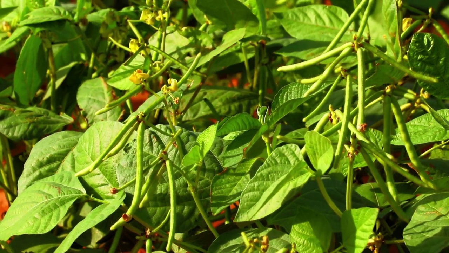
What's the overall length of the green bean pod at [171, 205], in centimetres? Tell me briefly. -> About 7.1 centimetres, I think.
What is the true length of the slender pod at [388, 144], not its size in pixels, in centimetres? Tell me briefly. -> Around 8.8 centimetres, longest side.
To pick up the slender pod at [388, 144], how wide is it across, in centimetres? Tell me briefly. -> I'd put it at 0.6 centimetres.
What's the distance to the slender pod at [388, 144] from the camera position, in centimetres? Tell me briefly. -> Depth: 61.6 centimetres.
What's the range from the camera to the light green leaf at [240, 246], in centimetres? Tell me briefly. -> I'd estimate 61.1 centimetres.
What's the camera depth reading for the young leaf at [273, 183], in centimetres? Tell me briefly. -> The camera is 55.1 centimetres from the young leaf at [273, 183].
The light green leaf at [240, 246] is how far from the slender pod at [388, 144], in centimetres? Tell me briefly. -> Straight line: 14.7 centimetres.
